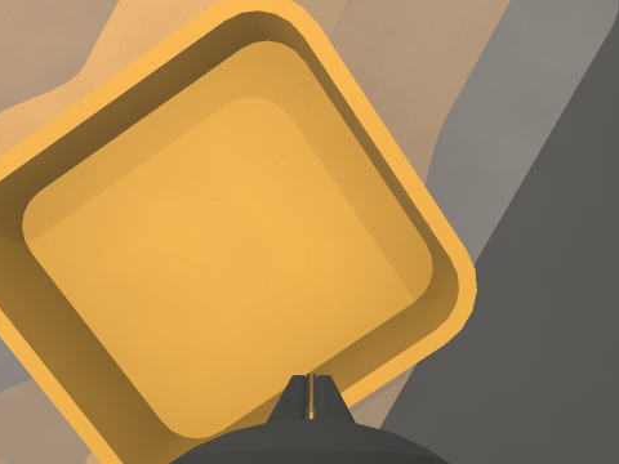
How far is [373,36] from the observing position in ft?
0.603

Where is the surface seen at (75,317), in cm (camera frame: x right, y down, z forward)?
(-8.6, 3.2, 19.0)

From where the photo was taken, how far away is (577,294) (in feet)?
0.641

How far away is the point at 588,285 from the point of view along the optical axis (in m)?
0.195

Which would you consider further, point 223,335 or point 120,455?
point 223,335

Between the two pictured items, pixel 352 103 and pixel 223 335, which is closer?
pixel 352 103

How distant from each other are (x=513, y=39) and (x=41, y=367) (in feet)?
0.640

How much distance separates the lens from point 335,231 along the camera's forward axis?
0.189 meters

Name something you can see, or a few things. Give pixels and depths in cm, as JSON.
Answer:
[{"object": "tray", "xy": [209, 240], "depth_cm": 19.0}]

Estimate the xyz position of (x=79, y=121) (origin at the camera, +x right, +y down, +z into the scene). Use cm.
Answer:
(-6.7, -3.2, 15.1)

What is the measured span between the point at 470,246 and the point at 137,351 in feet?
0.435

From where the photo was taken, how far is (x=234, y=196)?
0.616 feet

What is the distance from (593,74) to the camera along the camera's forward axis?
0.609ft

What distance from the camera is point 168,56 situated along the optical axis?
0.149 metres

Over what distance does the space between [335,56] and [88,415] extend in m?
0.135

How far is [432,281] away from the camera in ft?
0.617

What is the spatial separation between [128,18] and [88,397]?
5.18 inches
